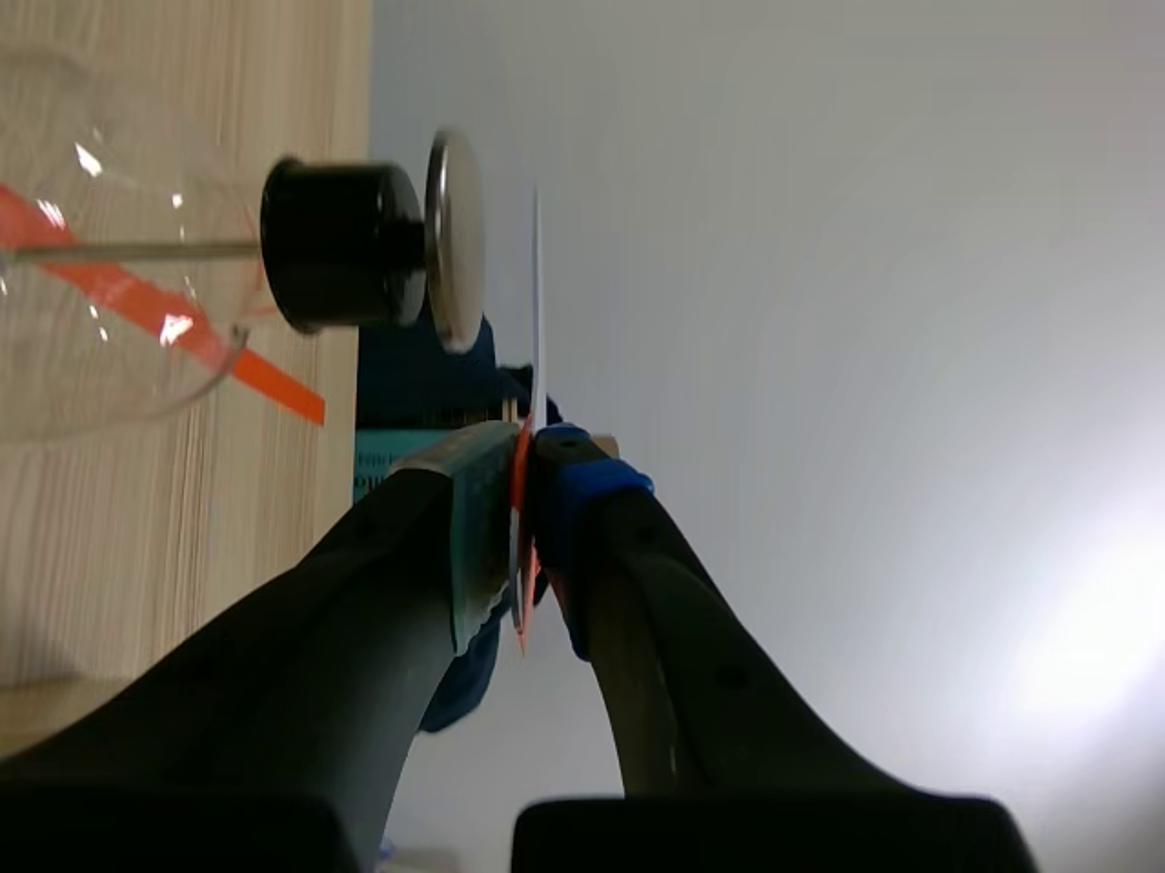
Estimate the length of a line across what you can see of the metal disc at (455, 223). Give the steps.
Real size ≈ 5.0 cm
Edge pixels: (455, 130), (455, 351)
Apparent size = 351 - 130 = 221 px
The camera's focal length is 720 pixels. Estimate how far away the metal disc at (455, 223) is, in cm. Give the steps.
Distance = focal length × real size / apparent size = 720 × 5.0 / 221 = 16.3 cm
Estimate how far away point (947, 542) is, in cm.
129.3
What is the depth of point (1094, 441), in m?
1.176
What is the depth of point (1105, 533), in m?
1.285
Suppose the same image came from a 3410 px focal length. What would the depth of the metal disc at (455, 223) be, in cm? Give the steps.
Distance = focal length × real size / apparent size = 3410 × 5.0 / 221 = 77.1 cm
